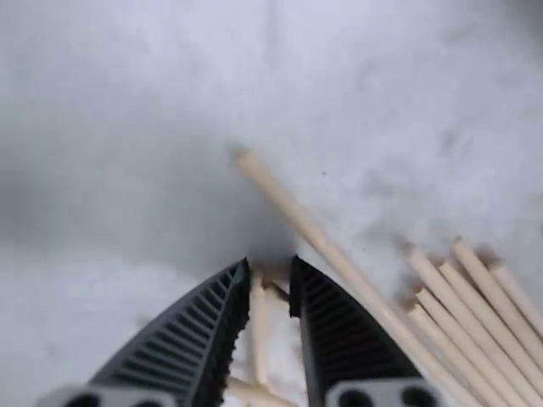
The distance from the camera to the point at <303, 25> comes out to 9.4 cm.
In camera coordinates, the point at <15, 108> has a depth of 10.2 cm.
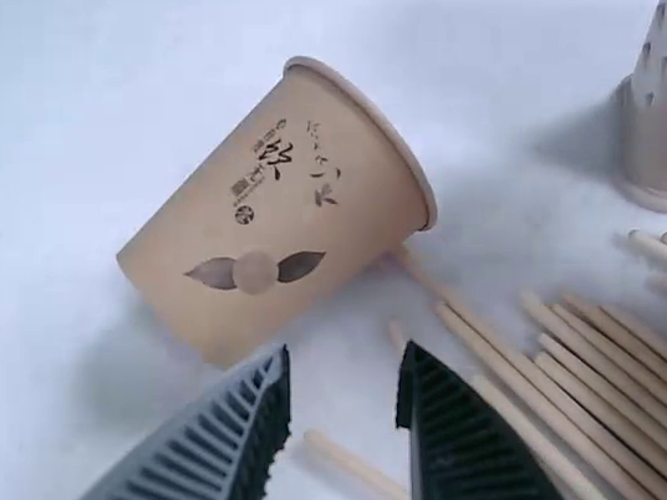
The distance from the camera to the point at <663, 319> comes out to 17.3 cm.
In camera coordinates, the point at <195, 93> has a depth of 23.7 cm.
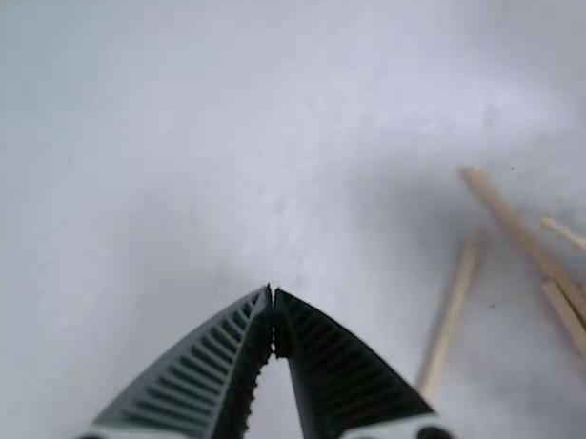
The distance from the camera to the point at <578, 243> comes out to 16.9 cm.
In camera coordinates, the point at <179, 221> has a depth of 20.3 cm.
